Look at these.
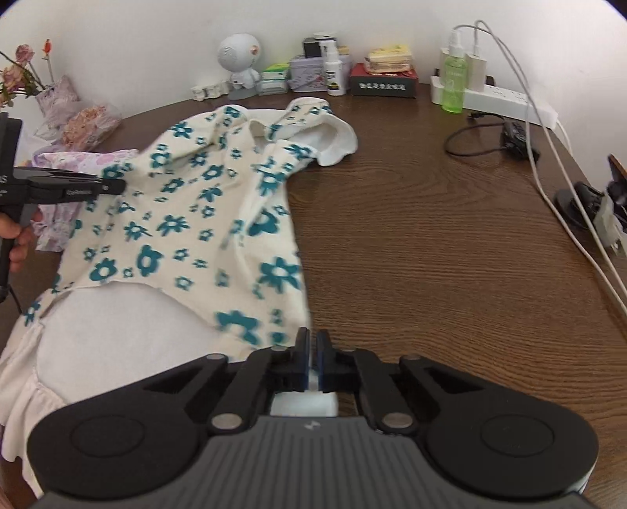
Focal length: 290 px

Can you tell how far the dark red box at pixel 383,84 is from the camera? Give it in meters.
roughly 0.384 m

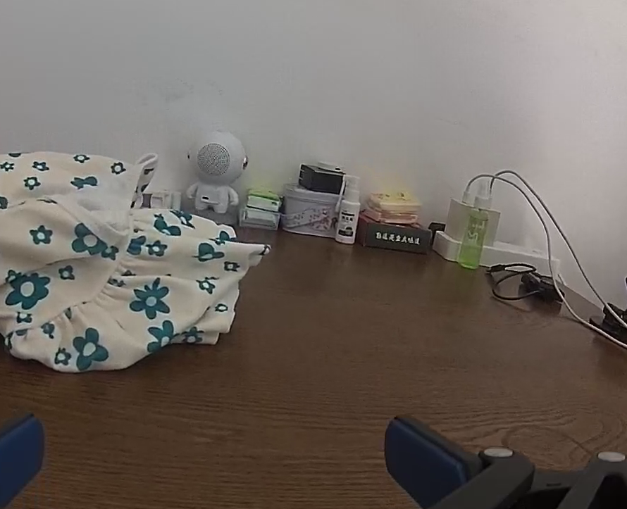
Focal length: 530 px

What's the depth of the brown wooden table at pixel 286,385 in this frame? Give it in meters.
roughly 0.336 m

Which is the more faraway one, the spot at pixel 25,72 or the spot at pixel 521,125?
the spot at pixel 521,125

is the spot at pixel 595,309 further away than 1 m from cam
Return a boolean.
false

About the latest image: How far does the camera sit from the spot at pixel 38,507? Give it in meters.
roughly 0.183 m

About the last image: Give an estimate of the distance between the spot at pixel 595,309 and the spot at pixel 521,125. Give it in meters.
roughly 0.355 m

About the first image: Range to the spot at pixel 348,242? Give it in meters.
roughly 0.224 m

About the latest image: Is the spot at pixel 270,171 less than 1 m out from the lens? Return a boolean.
true

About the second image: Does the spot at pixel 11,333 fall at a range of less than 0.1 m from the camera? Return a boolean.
false

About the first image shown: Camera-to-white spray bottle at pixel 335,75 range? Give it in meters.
roughly 0.391 m

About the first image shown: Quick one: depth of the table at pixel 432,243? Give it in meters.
roughly 0.212 m

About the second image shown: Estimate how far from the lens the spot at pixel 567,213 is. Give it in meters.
roughly 0.926 m

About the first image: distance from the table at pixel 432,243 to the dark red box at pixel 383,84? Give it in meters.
roughly 0.318 m

